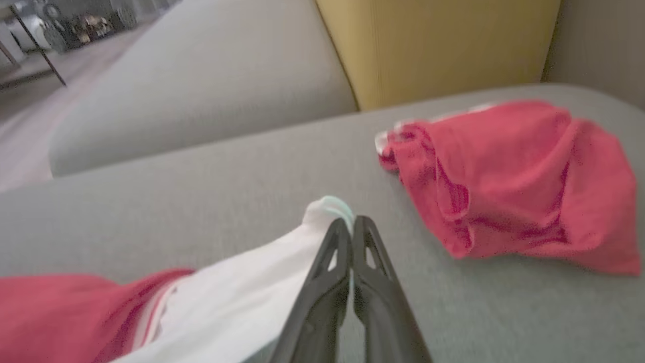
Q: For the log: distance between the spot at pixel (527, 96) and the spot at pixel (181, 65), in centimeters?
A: about 61.9 centimeters
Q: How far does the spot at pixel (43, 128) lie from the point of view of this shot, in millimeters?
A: about 1607 millimeters
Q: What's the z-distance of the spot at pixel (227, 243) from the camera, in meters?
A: about 0.261 meters
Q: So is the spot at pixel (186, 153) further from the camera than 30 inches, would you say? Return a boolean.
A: false
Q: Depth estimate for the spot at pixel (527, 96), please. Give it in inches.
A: about 15.6 inches
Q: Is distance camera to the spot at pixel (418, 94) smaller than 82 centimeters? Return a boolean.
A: true
